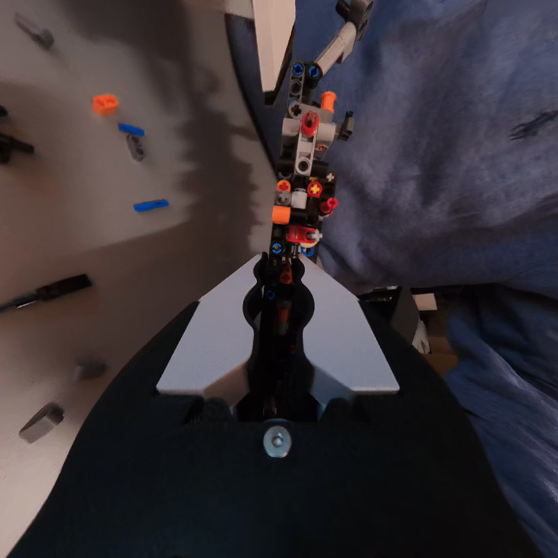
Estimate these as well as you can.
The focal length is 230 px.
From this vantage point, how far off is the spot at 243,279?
about 4.2 inches
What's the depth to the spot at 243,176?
about 9.7 inches
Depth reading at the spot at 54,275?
about 5.2 inches
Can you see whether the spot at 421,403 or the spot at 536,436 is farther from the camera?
the spot at 536,436
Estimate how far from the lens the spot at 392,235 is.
about 10.5 inches
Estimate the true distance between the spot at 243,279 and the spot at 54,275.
about 4.5 inches
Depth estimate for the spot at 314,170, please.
about 4.5 inches
